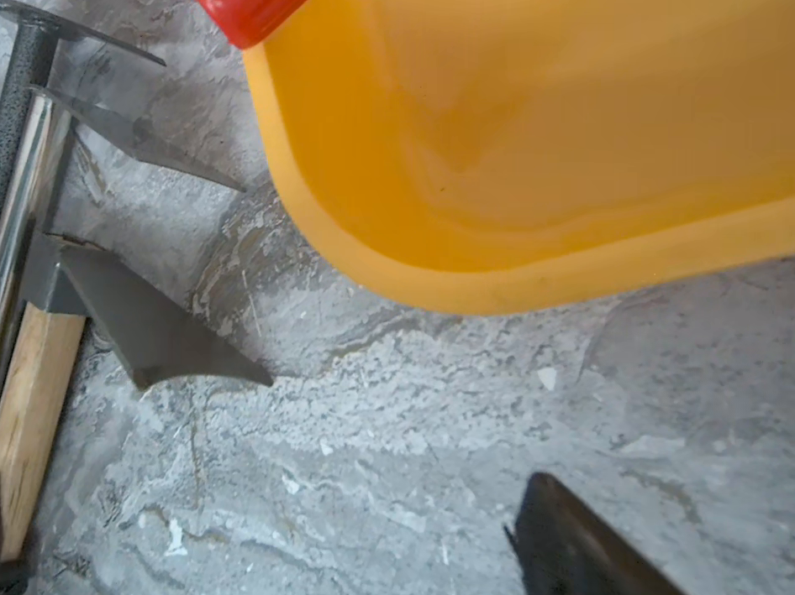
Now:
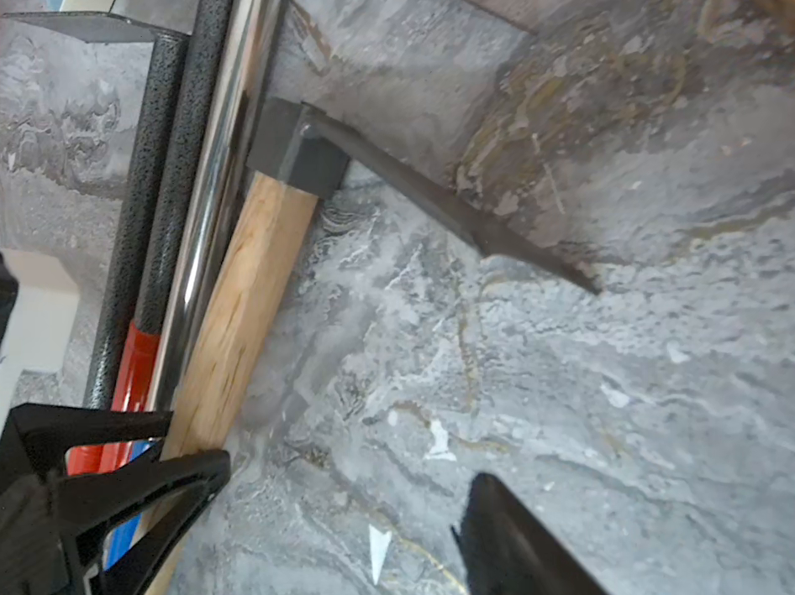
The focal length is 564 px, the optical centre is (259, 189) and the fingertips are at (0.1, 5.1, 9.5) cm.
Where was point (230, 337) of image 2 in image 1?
[12, 454]
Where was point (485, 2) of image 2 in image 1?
[213, 162]
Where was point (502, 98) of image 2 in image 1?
[223, 240]
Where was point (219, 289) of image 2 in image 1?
[1, 409]
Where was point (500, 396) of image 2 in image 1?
[218, 492]
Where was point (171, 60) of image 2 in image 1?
out of view
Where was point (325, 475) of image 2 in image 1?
[87, 584]
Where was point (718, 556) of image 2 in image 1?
out of view
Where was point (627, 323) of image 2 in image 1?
[297, 424]
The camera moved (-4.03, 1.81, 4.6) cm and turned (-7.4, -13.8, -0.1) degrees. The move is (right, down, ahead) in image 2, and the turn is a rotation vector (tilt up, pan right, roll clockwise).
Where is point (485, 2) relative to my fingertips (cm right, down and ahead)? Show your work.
In image 1: (213, 162)
Lens distortion: small
With the camera's turn undone = (213, 162) rotated by (7.4, 13.8, 0.1) degrees = (350, 87)
Disparity in x = 350 - 485 = -135 px
Pixels from centre = 350 - 259 = 91 px
Depth = (focal length * move right - pixels from centre * move ahead) / disparity = (564 * (-4.03) - 91 * 4.6) / (-135) = (-2272.92 - 418.6) / (-135) = -2691.52 / (-135) = 19.9 cm
Right of the camera ~ 8.0 cm
Down from the camera ~ -6.2 cm
From the fingertips = (right, down, depth) - fingertips = (8.0, -6.2, 19.9) - (0.1, 5.1, 9.5) = (7.9, -11.3, 10.4) cm
If I closed now, would that point be between the fingertips? no
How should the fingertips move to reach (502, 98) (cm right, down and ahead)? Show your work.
In image 1: (223, 240)
Lens distortion: small
With the camera's turn undone = (223, 240) rotated by (7.4, 13.8, 0.1) degrees = (360, 167)
Disparity in x = 360 - 502 = -142 px
Pixels from centre = 360 - 259 = 101 px
Depth = (focal length * move right - pixels from centre * move ahead) / disparity = (564 * (-4.03) - 101 * 4.6) / (-142) = (-2272.92 - 464.6) / (-142) = -2737.52 / (-142) = 19.3 cm
Right of the camera ~ 8.3 cm
Down from the camera ~ -2.9 cm
From the fingertips = (right, down, depth) - fingertips = (8.3, -2.9, 19.3) - (0.1, 5.1, 9.5) = (8.2, -8.0, 9.8) cm
If I closed now, would that point be between the fingertips? no
